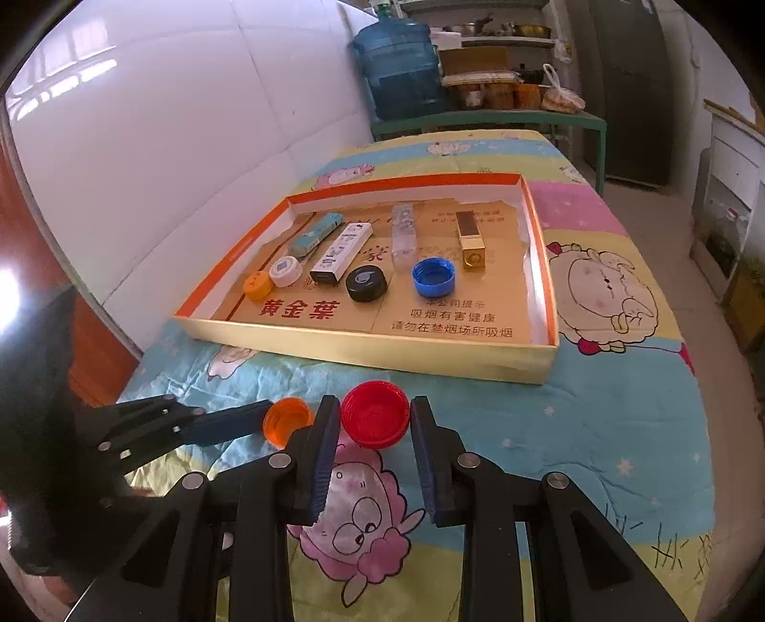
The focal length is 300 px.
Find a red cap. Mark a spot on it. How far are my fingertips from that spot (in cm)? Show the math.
Where the fingertips would meet: pixel (379, 408), depth ≈ 12.9 cm
Red cap: pixel (376, 409), depth ≈ 13.0 cm
Forward = object depth − fingertip depth = 13.0 − 12.9 = 0.1 cm
Right of the fingertips ≈ -0.2 cm
Down from the fingertips ≈ 0.0 cm
Straight-line distance = √(forward² + right² + down²) = √(0.1² + (-0.2)² + 0.0²) = 0.2 cm
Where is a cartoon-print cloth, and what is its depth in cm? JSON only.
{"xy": [617, 417], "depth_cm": 11.2}
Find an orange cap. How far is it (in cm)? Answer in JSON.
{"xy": [290, 413], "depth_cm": 15.7}
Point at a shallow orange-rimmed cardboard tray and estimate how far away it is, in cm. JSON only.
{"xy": [495, 329], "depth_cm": 17.2}
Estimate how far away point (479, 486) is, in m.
0.067
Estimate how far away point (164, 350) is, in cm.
25.6
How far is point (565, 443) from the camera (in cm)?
11.5
